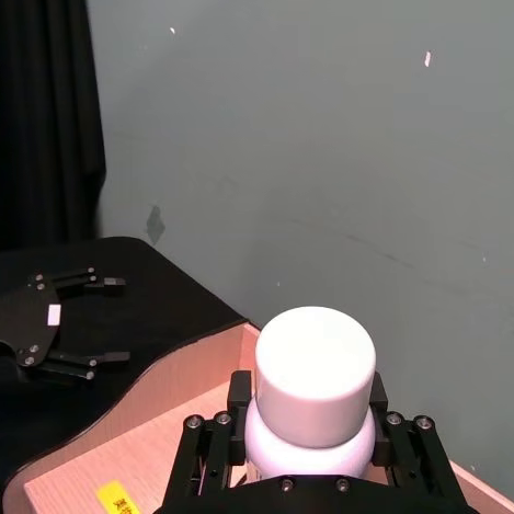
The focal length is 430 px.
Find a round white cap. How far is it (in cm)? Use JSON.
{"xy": [316, 354], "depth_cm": 12.2}
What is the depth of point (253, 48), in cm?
52.3
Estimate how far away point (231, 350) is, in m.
0.360
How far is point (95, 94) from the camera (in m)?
0.870
